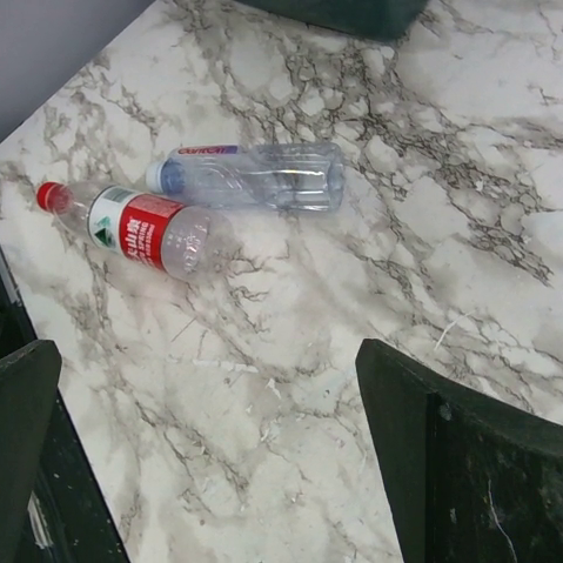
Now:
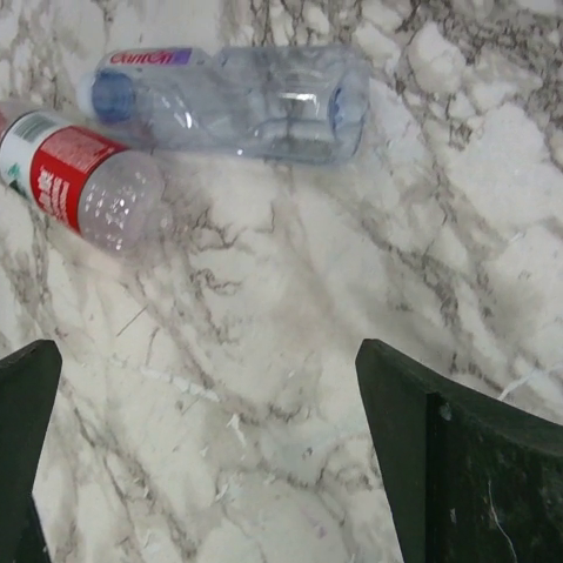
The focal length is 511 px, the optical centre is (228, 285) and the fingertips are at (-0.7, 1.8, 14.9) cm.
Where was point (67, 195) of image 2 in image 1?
[152, 233]
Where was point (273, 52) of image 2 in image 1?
[291, 146]
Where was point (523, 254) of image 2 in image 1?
[444, 253]
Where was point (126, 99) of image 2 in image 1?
[183, 178]
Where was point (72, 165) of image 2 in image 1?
[156, 213]
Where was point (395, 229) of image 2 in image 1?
[369, 248]
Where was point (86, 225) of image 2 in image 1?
[168, 254]
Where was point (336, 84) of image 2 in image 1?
[329, 165]
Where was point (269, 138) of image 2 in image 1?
[282, 201]
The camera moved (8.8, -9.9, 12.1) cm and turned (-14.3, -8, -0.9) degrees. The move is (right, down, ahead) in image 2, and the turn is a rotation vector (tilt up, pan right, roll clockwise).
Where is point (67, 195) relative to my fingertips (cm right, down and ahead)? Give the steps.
Same point in image 1: (152, 233)
Lens distortion: small
With the camera's turn undone = (152, 233) rotated by (14.3, 8, 0.9) degrees = (224, 98)
Shift in x = 224 − 67 = 157 px
Pixels from centre = 224 − 228 = -4 px
Depth = (focal length × move right − pixels from centre × move ahead) ÷ shift = (511 × 8.8 − (-4) × 12.1) ÷ 157 = (4496.8 − (-48.4)) ÷ 157 = 4545.2 ÷ 157 = 29.0 cm
Right of the camera = (x − centre x) × depth ÷ focal length = (67 − 228) × 29.0 ÷ 511 = -9.1 cm
Down from the camera = (y − centre y) × depth ÷ focal length = (195 − 285) × 29.0 ÷ 511 = -5.1 cm
From the fingertips = (right, down, depth) − fingertips = (-9.1, -5.1, 29.0) − (-0.7, 1.8, 14.9) = (-8.4, -6.9, 14.1) cm
Would the fingertips close on that exact spot? no
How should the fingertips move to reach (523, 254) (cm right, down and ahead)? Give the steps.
Same point in image 1: (444, 253)
Lens distortion: small
With the camera's turn undone = (444, 253) rotated by (14.3, 8, 0.9) degrees = (550, 117)
Shift in y = 117 − 254 = -137 px
Pixels from centre = 117 − 285 = -168 px
Depth = (focal length × move down − pixels from centre × move ahead) ÷ shift = (511 × (-9.9) − (-168) × 12.1) ÷ (-137) = (-5058.9 − (-2032.8)) ÷ (-137) = -3026.1 ÷ (-137) = 22.1 cm
Right of the camera ≈ 12.9 cm
Down from the camera ≈ -1.4 cm
From the fingertips = (right, down, depth) − fingertips = (12.9, -1.4, 22.1) − (-0.7, 1.8, 14.9) = (13.6, -3.2, 7.2) cm
Would the fingertips close on that exact spot? no
